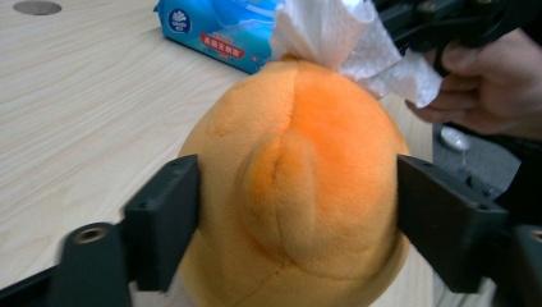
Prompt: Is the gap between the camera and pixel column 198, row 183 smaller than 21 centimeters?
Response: Yes.

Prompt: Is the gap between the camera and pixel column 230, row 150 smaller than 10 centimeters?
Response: Yes.

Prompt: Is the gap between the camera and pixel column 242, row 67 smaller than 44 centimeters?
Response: Yes.

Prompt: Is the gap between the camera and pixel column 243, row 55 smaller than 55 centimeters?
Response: Yes.

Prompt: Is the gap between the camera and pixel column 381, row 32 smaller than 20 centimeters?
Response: Yes.

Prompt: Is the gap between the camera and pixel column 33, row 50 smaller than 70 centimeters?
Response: Yes.

